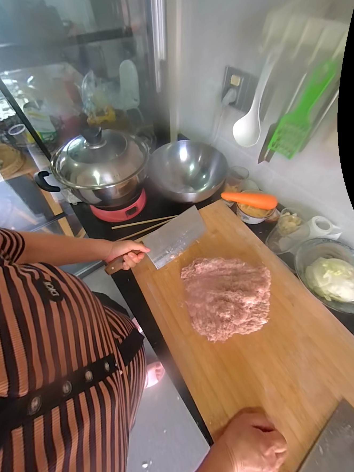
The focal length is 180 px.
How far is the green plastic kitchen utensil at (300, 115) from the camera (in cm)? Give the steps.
Edge pixels: (331, 59), (283, 156)
Physical size ≈ 22.7 cm
Size in the image = √((331 - 283)² + (156 - 59)²) = 108 px
Depth = focal length · physical size / size in the image = 180 · 22.7 / 108 = 37.8 cm
